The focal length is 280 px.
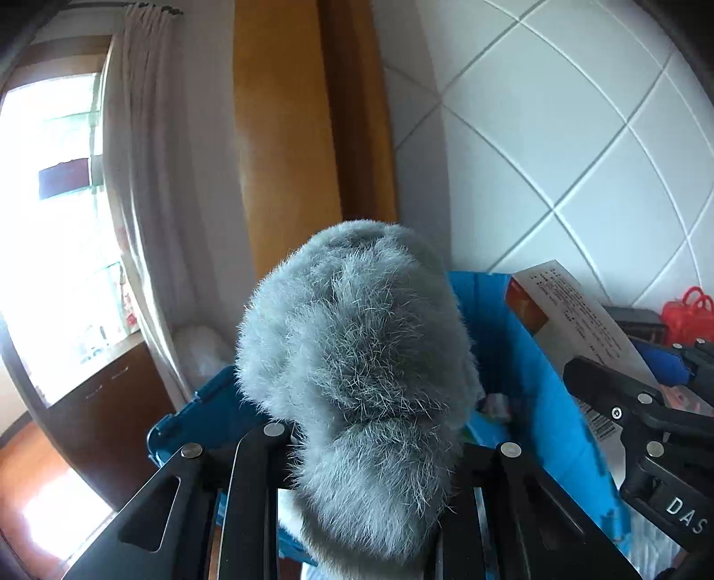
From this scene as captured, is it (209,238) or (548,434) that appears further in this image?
(209,238)

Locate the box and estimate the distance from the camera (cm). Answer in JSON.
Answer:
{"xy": [576, 321], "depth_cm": 10.7}

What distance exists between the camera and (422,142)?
630 millimetres

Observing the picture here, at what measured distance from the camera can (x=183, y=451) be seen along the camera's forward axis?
6.4 centimetres

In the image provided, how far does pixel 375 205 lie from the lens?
64.4 centimetres

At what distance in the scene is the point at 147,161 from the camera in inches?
32.73

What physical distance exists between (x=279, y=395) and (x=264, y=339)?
1.8cm

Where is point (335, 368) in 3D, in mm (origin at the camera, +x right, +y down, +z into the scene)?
(-4, 16, 69)

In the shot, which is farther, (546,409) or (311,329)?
(546,409)

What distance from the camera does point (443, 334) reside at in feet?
0.27

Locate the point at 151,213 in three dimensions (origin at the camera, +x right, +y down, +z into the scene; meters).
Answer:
(-0.859, -0.390, 0.904)

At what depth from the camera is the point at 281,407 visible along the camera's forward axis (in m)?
0.07

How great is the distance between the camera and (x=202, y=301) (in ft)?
4.08

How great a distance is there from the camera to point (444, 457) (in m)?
0.06

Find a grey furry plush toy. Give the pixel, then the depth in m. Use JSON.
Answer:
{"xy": [357, 357], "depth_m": 0.069}

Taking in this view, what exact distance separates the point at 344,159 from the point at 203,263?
87.1 cm

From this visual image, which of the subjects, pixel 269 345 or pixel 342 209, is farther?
pixel 342 209

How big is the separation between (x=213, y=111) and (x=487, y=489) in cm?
131.6

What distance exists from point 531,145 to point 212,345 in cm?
134.2
